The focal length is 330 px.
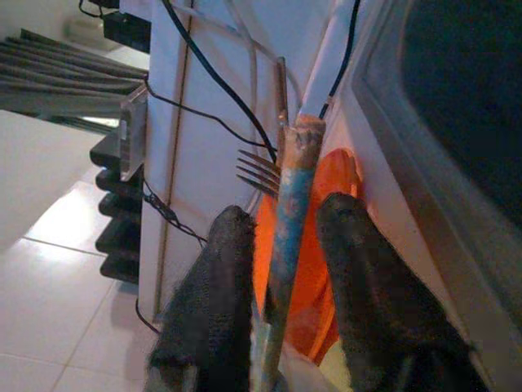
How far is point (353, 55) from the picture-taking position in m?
0.373

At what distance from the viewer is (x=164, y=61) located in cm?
39.8

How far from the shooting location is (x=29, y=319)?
2.299 ft

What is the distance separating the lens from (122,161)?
1.446 ft

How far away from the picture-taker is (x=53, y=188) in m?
0.982

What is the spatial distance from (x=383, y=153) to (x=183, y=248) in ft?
1.518

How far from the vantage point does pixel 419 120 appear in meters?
0.213

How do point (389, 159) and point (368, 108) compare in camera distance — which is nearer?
point (389, 159)

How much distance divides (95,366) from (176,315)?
2.466 feet

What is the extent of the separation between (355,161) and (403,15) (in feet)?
0.427

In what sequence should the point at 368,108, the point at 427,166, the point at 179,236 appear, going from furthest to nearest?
1. the point at 179,236
2. the point at 368,108
3. the point at 427,166

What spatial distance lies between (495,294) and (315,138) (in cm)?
9.2

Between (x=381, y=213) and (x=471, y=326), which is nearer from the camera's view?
(x=471, y=326)

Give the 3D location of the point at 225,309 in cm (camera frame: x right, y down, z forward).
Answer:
(-0.7, 2.1, 6.2)

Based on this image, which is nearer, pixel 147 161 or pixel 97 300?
pixel 147 161

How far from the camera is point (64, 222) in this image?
906 millimetres

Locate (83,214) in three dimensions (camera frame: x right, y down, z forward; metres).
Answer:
(-0.514, 0.052, 0.938)

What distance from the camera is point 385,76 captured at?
10.93 inches

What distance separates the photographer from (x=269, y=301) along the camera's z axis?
107 millimetres

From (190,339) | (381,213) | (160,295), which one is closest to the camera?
(190,339)

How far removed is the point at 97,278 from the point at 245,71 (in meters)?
0.657

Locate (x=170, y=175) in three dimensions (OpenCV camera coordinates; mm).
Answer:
(-144, -34, 512)

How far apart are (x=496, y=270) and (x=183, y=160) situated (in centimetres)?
44.4
